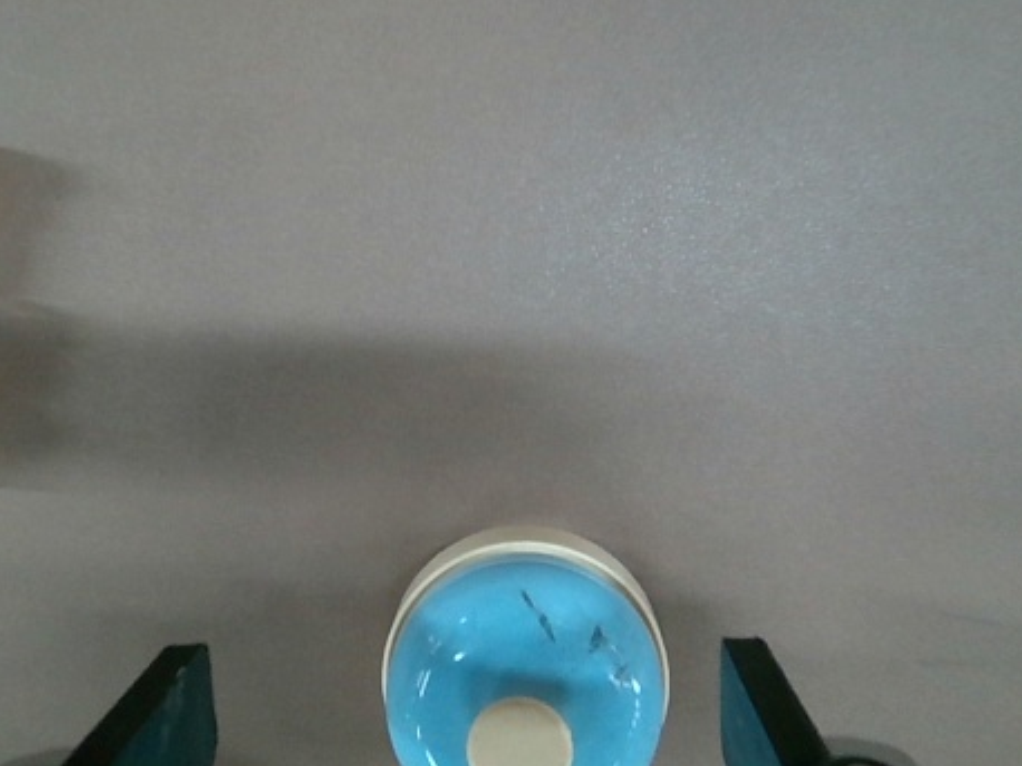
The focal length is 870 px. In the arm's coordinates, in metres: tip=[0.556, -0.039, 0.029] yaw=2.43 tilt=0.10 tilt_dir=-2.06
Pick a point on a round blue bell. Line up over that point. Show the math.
Round blue bell: pixel (527, 684)
Where the gripper would land: (466, 653)
Gap right in the picture ≈ 0.012 m
Gap up in the picture ≈ -0.006 m
Picture right, in the arm's axes = (cos(yaw), sin(yaw)) = (cos(2.43), sin(2.43)) = (-0.757, 0.653)
Picture up, in the arm's axes = (-sin(yaw), cos(yaw)) = (-0.653, -0.757)
Move = gap right × picture right + gap up × picture up = 0.012 × (-0.757, 0.653) + (-0.006) × (-0.653, -0.757) = (-0.005, 0.012) m
New position = tip + move = (0.556, -0.039) + (-0.005, 0.012) = (0.551, -0.027) m
Length of the move = √((-0.005)² + 0.012²) = 0.013 m
Lined up already (within 0.02 m)? 0.013 < 0.02, so yes
